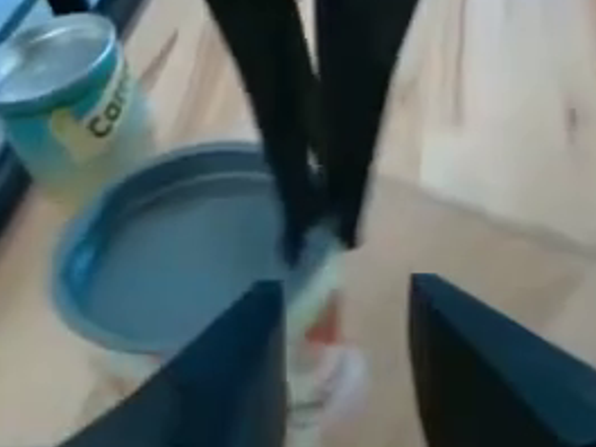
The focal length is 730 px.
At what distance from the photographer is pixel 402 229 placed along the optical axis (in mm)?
281

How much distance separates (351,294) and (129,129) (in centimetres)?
14.0

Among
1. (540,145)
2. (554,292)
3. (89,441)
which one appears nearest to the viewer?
(89,441)

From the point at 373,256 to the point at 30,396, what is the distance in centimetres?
16.8

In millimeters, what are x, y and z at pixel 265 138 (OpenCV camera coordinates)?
(-7, -17, 146)

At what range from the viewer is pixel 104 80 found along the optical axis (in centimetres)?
31.9

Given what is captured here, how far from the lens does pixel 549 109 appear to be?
0.373 meters

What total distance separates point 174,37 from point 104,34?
187 mm

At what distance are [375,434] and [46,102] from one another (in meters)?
0.193

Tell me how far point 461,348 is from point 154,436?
3.7 centimetres

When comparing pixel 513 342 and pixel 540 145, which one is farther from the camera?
pixel 540 145

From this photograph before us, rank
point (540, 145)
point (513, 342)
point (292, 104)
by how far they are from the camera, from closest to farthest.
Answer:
point (513, 342) < point (292, 104) < point (540, 145)

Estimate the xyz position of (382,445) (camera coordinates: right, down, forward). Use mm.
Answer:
(25, 67, 226)

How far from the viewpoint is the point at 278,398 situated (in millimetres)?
91

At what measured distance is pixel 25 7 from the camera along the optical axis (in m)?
2.610

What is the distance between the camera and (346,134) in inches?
5.79

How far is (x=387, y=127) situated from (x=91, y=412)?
8.06 inches

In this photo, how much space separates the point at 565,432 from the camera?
0.208ft

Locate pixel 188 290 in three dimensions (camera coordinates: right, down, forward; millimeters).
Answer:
(-26, 15, 170)

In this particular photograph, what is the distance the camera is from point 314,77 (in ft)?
0.482

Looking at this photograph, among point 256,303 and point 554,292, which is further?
point 554,292

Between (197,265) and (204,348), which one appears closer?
(204,348)

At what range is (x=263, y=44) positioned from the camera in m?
0.135
